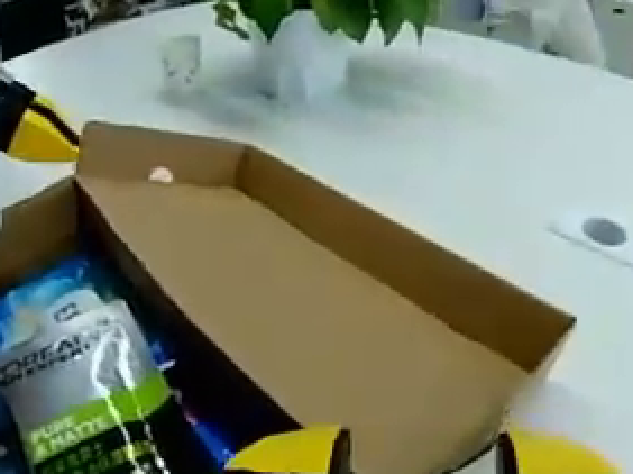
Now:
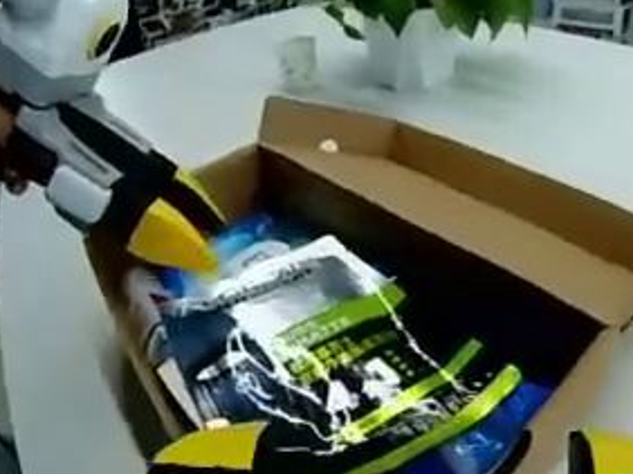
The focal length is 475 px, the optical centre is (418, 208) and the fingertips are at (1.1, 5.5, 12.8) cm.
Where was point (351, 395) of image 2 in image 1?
out of view
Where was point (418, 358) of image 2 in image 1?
out of view
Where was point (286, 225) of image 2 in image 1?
[99, 275]
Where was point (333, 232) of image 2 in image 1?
[129, 295]
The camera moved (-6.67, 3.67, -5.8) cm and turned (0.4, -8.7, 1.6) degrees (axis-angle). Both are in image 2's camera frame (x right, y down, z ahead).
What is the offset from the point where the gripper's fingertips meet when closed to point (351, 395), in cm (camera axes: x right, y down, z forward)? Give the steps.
Same point in image 1: out of view, so can't triangulate
Depth ≈ 18.4 cm
Right of the camera ≈ -2.8 cm
Down from the camera ≈ 7.7 cm
Offset = (right, down, depth) - fingertips = (-2.8, 7.7, 18.4) - (1.1, 5.5, 12.8) = (-3.9, 2.2, 5.6) cm
Between the fingers? no
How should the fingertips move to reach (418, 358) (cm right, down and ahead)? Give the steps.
Same point in image 1: out of view, so can't triangulate
Depth ≈ 20.2 cm
Right of the camera ≈ 0.0 cm
Down from the camera ≈ 6.6 cm
Offset = (right, down, depth) - fingertips = (0.0, 6.6, 20.2) - (1.1, 5.5, 12.8) = (-1.1, 1.1, 7.4) cm
Between the fingers? no
